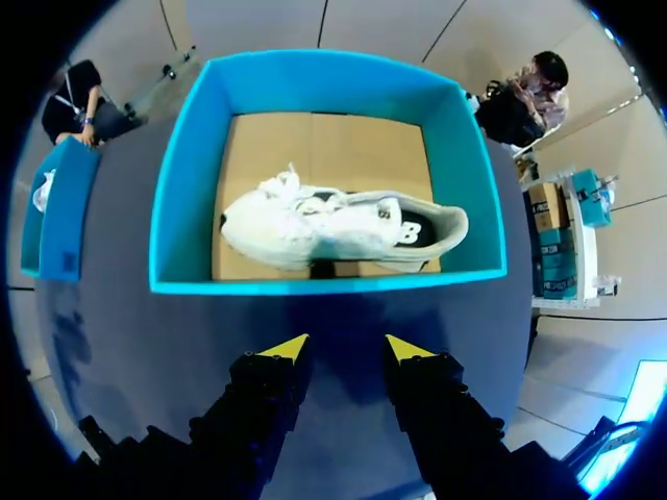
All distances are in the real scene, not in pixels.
The vector from the spot at <222, 384> to the spot at <303, 441> has a length of 0.168 metres.
The vector from the spot at <303, 228> to the spot at <464, 279> has a length of 0.167 metres.
The vector from the spot at <430, 323> to the spot at <495, 157> has a length of 0.433 metres.
The spot at <464, 279> has a depth from the camera of 0.196 metres.
